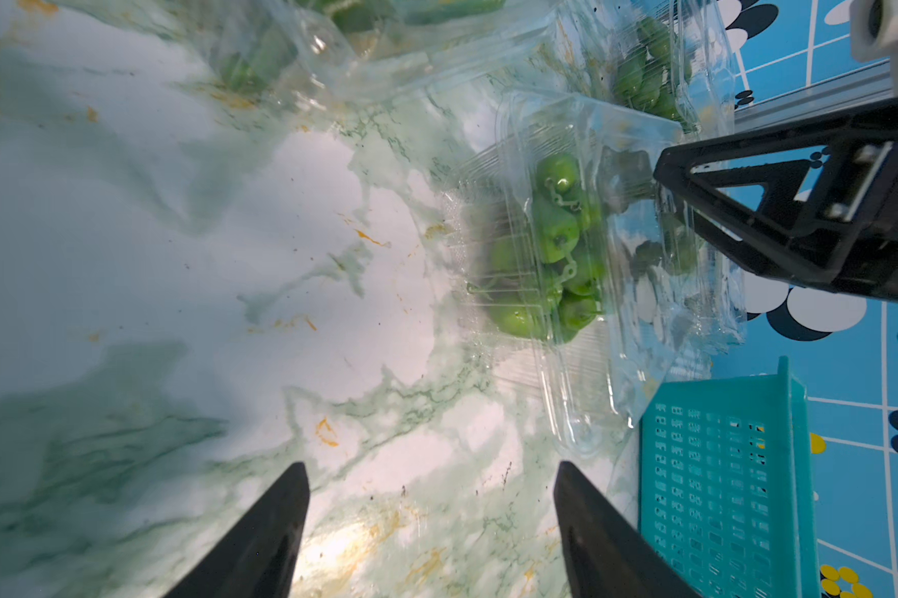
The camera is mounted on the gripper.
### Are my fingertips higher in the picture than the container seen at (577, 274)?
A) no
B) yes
A

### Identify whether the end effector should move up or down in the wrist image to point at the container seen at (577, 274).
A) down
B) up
B

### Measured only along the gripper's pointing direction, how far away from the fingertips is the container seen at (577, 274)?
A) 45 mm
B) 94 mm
B

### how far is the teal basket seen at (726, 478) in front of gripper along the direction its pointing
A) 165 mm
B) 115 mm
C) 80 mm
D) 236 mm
B

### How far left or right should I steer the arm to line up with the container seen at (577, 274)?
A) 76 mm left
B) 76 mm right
B

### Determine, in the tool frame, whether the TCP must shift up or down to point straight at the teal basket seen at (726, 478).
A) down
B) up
A

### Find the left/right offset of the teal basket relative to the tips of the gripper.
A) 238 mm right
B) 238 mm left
A

